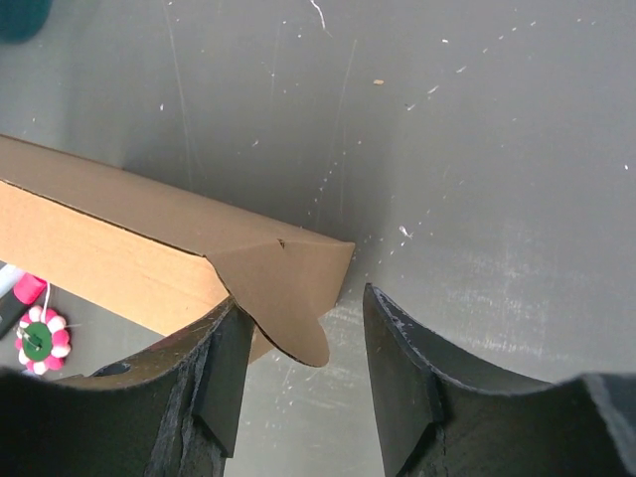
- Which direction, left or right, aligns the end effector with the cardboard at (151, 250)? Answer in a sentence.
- Relative to my fingers, the cardboard is on my left.
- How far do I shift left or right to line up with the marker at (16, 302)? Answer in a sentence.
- The lateral shift required before the jaws line up with the marker at (16, 302) is 328 millimeters left.
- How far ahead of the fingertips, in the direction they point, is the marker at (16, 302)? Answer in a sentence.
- Along the gripper's pointing direction, the marker at (16, 302) lies ahead of the fingertips by 142 millimeters.
